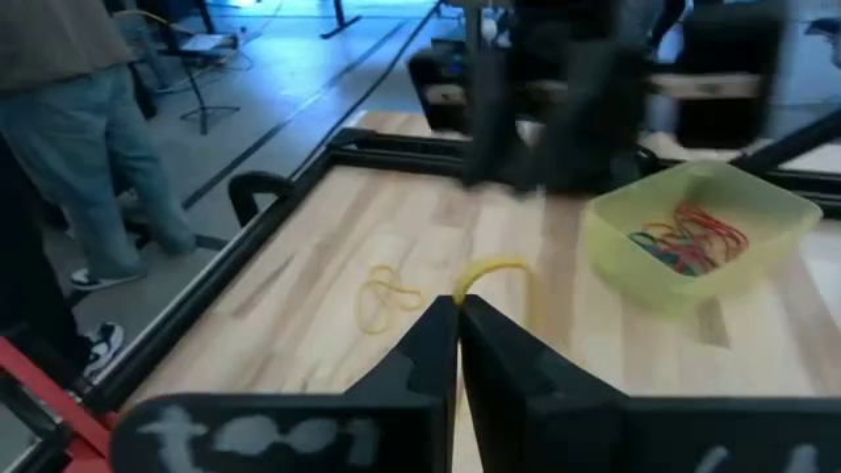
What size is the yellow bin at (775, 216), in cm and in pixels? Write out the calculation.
Physical size: about 21.2 cm
Edges: (595, 269), (795, 195)
Size in the image = sqrt((795 - 595)^2 + (269 - 195)^2) = 213 px
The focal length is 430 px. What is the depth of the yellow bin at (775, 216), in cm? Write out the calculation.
Distance from the camera = focal length * physical size / size in the image = 430 * 21.2 / 213 = 42.8 cm
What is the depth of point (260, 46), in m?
4.010
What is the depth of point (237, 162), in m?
2.374
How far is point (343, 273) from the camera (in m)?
0.466
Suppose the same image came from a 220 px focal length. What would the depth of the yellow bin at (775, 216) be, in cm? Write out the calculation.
Distance from the camera = focal length * physical size / size in the image = 220 * 21.2 / 213 = 21.9 cm
